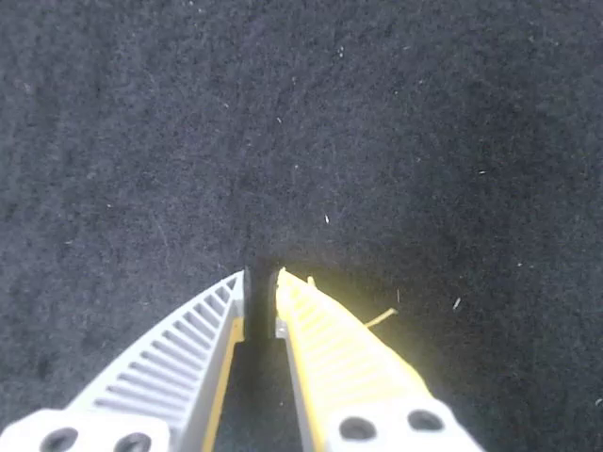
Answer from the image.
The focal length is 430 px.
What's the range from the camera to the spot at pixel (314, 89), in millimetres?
134 mm

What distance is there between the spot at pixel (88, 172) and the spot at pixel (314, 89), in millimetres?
72 mm

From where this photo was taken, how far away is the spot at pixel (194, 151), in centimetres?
13.0 cm

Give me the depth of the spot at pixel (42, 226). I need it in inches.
4.9 in

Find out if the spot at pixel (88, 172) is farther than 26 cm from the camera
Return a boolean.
False

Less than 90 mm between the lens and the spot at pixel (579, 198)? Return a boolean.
False

